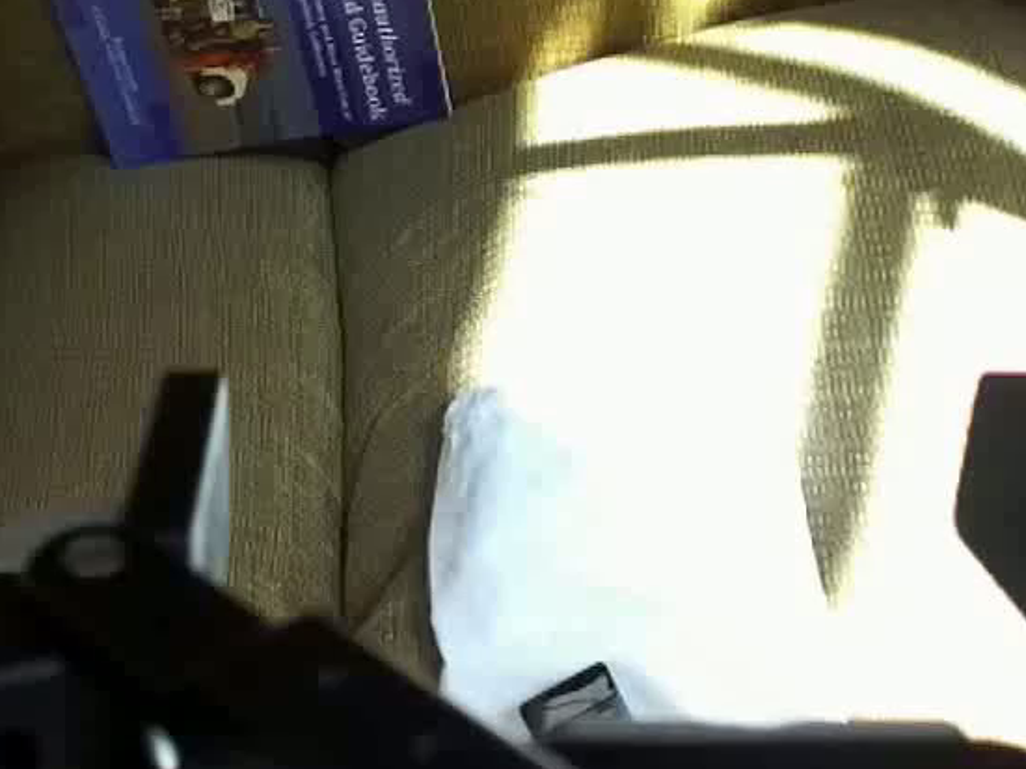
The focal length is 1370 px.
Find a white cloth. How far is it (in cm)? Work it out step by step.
Location: (621, 559)
Edges: (430, 564), (810, 549)
Span in pixels = sqrt((810 - 430)^2 + (564 - 549)^2) = 380 px
Physical span: about 17.7 cm
Depth = focal length * physical span / span in pixels = 1370 * 17.7 / 380 = 63.8 cm
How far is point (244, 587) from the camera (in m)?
0.719
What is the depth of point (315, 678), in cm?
9.2
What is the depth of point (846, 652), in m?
0.615
